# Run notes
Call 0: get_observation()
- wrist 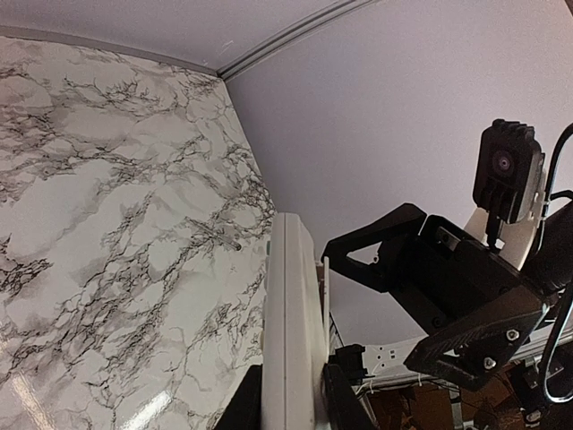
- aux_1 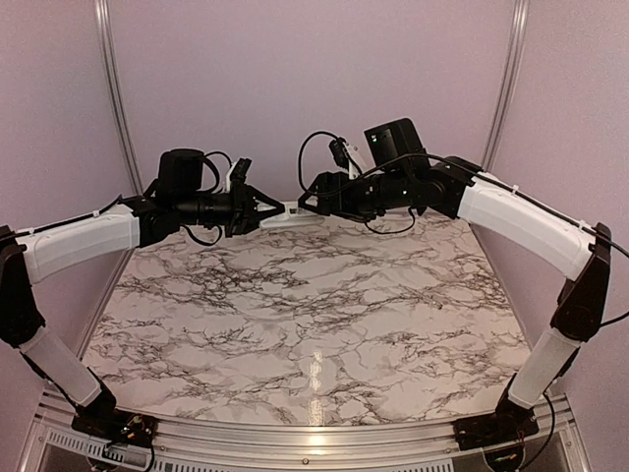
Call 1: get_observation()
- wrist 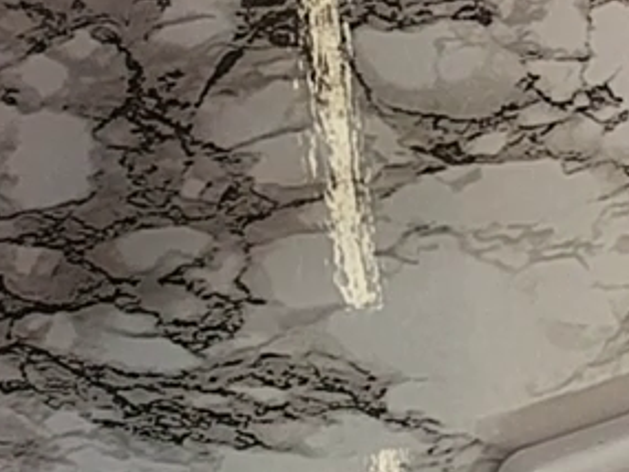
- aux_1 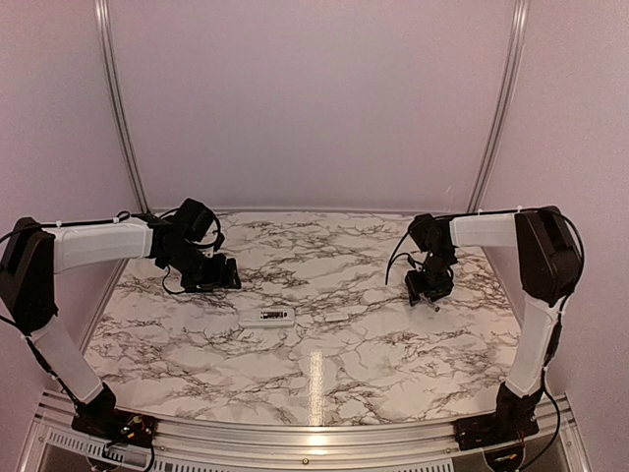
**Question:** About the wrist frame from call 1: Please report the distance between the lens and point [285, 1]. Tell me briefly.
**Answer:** Depth: 16.1 centimeters.

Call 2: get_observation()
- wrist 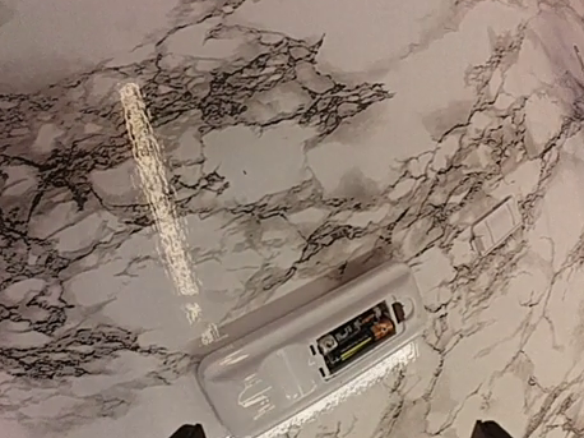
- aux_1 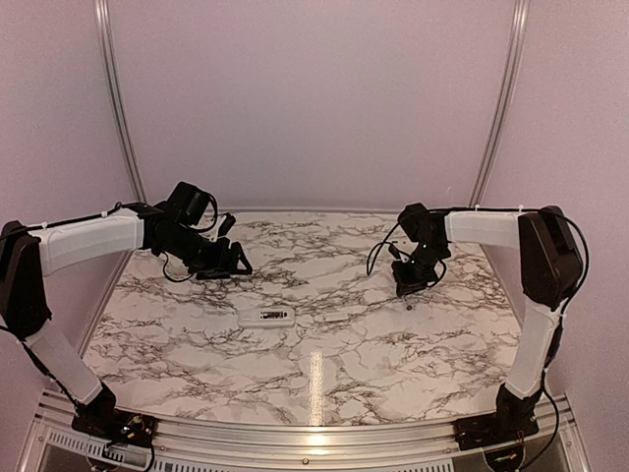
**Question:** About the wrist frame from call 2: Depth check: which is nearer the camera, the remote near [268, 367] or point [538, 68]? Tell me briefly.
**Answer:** The remote near [268, 367], I think.

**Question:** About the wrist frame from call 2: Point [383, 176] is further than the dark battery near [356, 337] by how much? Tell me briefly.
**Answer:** Roughly 3.4 centimeters farther from the camera.

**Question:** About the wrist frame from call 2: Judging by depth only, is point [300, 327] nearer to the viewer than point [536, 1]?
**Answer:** yes

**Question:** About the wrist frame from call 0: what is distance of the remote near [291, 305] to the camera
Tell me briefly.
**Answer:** Looks like 9.6 centimeters.

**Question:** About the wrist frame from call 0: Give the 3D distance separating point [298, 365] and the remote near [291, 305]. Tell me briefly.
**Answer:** Approximately 2.3 centimeters.

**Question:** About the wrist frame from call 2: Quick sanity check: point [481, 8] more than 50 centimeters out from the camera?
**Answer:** no

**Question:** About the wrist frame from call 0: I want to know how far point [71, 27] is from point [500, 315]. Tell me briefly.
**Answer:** Approximately 61.7 centimeters.

